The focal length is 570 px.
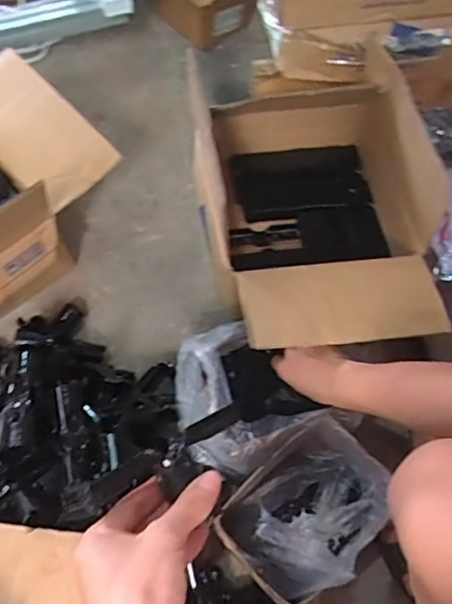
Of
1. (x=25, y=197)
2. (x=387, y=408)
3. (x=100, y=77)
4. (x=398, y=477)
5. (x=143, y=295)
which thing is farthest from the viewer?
(x=100, y=77)

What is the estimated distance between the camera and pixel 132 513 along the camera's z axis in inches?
15.40

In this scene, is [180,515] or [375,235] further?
[375,235]

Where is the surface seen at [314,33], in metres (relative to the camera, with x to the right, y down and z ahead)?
(0.129, -0.389, 0.848)

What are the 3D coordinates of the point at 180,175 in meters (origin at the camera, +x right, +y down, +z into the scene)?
(-0.082, -0.226, 1.035)

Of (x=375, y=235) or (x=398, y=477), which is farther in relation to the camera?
(x=375, y=235)

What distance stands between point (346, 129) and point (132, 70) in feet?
1.391

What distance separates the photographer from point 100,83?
109.7cm

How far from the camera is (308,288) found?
771mm

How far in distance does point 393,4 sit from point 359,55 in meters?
0.086

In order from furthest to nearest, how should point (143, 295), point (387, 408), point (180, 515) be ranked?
point (143, 295), point (387, 408), point (180, 515)

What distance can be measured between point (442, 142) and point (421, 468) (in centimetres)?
67.2

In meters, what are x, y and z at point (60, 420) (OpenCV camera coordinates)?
(-0.196, 0.140, 0.674)

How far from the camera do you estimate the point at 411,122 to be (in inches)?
31.50

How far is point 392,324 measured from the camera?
0.737m

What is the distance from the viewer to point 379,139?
3.212ft

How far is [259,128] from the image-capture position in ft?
3.262

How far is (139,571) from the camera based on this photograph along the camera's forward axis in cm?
31.8

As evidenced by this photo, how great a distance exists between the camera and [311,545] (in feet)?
2.230

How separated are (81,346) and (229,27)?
27.80 inches

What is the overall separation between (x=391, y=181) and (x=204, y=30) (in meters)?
0.540

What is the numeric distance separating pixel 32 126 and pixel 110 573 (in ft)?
2.362

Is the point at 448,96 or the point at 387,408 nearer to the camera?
the point at 387,408
